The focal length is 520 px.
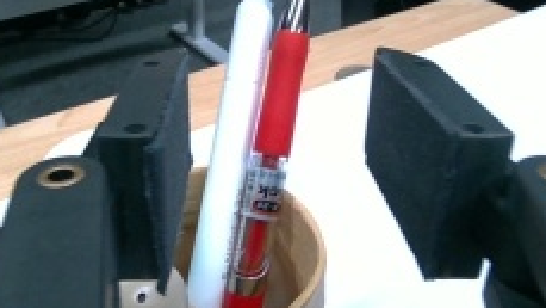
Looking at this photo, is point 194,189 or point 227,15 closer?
point 194,189

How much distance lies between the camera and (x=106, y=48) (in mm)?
1856

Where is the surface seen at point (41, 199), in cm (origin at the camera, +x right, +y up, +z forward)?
(-3.1, -0.6, 6.8)

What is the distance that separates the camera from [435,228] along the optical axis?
90mm

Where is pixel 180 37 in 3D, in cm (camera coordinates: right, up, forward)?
(-34.6, 43.5, 188.1)

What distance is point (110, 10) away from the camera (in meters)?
2.069

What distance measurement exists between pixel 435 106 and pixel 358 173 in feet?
0.699

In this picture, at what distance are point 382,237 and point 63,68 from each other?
169.0cm

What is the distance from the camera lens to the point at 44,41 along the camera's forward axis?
189.0cm

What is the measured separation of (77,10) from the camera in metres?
1.970

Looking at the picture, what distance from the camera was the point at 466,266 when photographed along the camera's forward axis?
9.3 cm

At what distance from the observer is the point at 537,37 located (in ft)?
1.510

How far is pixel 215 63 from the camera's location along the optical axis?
5.710ft

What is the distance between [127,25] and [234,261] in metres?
2.038

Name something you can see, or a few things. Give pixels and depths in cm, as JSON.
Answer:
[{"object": "white pen", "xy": [239, 125], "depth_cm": 15.6}, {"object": "red pen", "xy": [280, 142], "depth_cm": 15.5}]

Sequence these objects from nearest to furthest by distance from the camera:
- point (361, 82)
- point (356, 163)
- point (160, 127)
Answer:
1. point (160, 127)
2. point (356, 163)
3. point (361, 82)

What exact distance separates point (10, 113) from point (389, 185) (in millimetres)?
1605

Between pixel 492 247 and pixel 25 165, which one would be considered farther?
pixel 25 165
